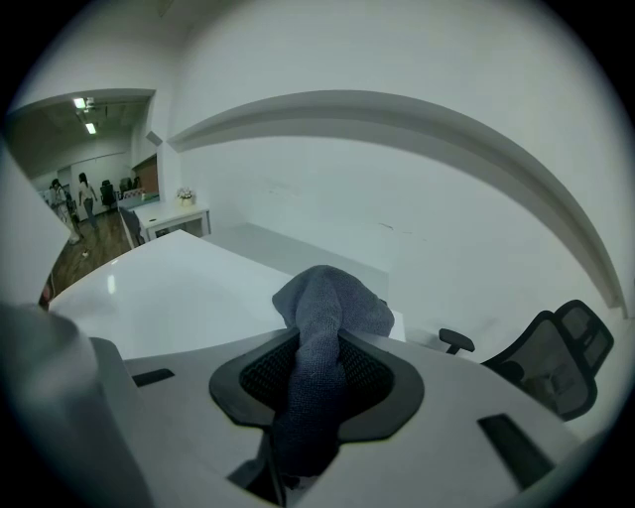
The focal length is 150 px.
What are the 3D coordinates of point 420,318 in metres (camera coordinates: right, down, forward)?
(0.572, 0.347, 0.705)

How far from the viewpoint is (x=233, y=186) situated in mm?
922

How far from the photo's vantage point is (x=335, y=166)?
0.614 metres

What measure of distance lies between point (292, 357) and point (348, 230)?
67.6 centimetres

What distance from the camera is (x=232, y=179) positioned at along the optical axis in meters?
0.902

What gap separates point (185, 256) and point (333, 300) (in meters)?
0.232

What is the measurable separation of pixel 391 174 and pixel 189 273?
70.2cm

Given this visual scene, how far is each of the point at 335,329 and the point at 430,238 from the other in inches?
26.50

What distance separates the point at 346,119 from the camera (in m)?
0.505

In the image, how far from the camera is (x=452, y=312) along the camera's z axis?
0.599 meters

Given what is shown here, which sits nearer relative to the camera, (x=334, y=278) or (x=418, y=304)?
(x=334, y=278)

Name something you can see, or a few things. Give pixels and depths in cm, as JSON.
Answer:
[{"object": "cloth", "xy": [323, 327], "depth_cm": 9.5}]

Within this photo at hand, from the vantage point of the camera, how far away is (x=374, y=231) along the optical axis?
26.03 inches

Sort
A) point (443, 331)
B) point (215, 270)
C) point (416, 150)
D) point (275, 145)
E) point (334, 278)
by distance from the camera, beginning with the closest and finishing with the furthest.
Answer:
point (334, 278) < point (215, 270) < point (416, 150) < point (443, 331) < point (275, 145)

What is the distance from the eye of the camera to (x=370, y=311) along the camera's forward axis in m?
0.123

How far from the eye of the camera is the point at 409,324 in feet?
2.465

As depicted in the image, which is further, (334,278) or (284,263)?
(284,263)

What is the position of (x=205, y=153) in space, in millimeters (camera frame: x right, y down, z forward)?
(-923, -858, 919)
